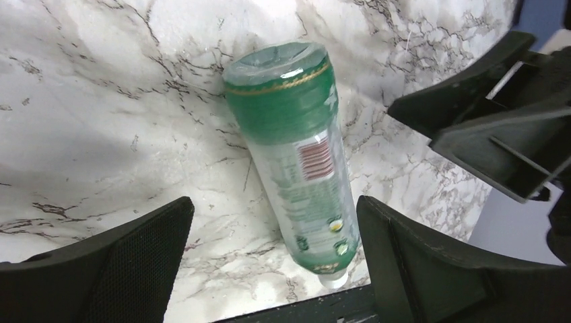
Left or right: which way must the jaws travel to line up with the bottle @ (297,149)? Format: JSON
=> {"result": "right"}
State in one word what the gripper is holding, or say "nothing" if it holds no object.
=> Nothing
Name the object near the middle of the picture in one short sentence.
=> It is a green and clear plastic container that looks like a bottle.
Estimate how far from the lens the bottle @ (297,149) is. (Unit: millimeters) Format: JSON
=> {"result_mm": 164}
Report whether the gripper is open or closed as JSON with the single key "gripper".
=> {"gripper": "open"}
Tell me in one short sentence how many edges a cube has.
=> A cube has twelve edges.
